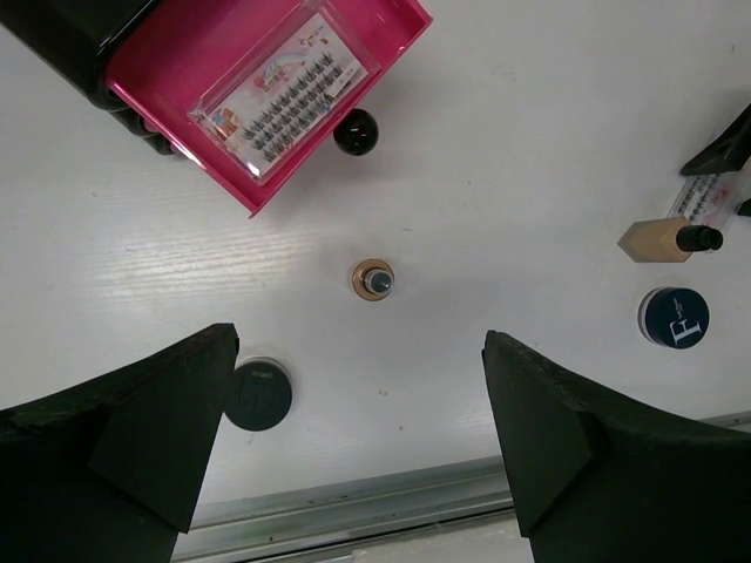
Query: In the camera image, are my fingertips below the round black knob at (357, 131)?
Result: Yes.
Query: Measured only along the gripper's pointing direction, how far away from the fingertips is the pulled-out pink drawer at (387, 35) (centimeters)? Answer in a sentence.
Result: Depth-wise, along the approach, the pulled-out pink drawer at (387, 35) lies in front of the fingers by 25.1 cm.
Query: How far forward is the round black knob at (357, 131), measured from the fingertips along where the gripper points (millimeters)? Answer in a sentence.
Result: Depth-wise, along the approach, the round black knob at (357, 131) lies in front of the fingers by 183 mm.
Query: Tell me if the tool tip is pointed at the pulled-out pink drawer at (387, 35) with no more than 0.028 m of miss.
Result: yes
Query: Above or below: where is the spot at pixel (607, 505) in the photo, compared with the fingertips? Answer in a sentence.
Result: The spot at pixel (607, 505) appears below the fingertips in the photo.
